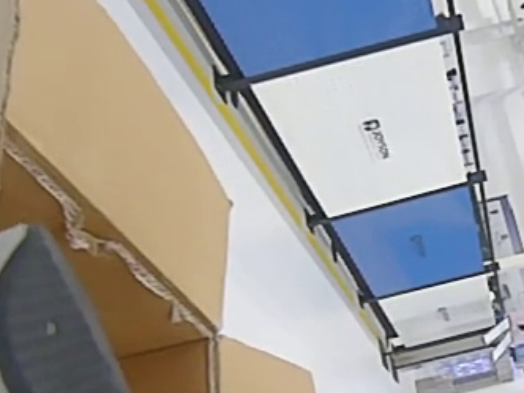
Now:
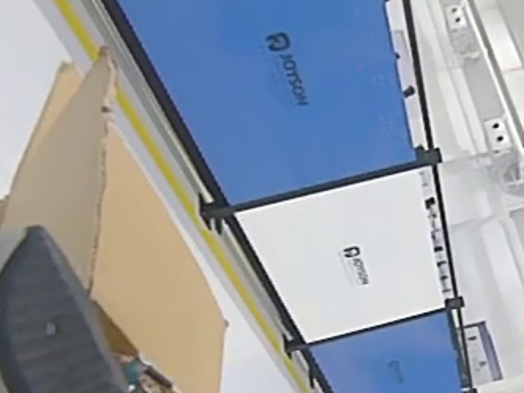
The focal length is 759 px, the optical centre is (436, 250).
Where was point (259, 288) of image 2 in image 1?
[278, 161]
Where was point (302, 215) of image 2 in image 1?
[320, 86]
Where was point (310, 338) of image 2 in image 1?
[331, 212]
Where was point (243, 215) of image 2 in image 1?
[260, 87]
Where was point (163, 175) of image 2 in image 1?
[176, 50]
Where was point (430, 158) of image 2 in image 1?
[451, 26]
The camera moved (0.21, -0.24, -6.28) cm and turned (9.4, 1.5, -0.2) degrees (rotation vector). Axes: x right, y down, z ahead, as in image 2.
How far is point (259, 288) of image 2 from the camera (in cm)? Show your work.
In image 1: (278, 161)
Lens distortion: small
Without the rotation = (278, 161) rotated by (-9.4, -1.5, 0.2) degrees = (258, 285)
Shift in y = 285 - 288 = -3 px, too small to triangulate
Depth ≈ 406.8 cm
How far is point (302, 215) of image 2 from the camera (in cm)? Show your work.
In image 1: (320, 86)
Lens distortion: small
Without the rotation = (320, 86) rotated by (-9.4, -1.5, 0.2) degrees = (303, 212)
Shift in y = 212 - 215 = -3 px, too small to triangulate
Depth ≈ 369.6 cm
